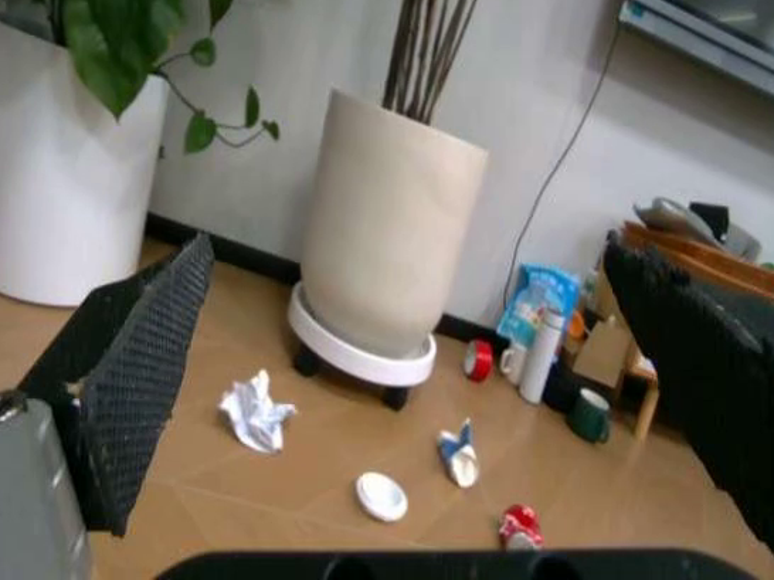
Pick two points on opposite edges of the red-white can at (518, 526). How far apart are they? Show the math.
Real size ≈ 7.4 cm
Endpoints: (499, 526), (539, 526)
Size in pixels = 539 - 499 = 40 px
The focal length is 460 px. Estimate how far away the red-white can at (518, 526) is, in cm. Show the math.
Depth = focal length × real size / size in pixels = 460 × 7.4 / 40 = 85.1 cm
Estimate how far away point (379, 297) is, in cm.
100.9
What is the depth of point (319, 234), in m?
1.073
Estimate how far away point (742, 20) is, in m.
1.380
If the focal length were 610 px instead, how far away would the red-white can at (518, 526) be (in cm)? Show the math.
Depth = focal length × real size / size in pixels = 610 × 7.4 / 40 = 112.8 cm
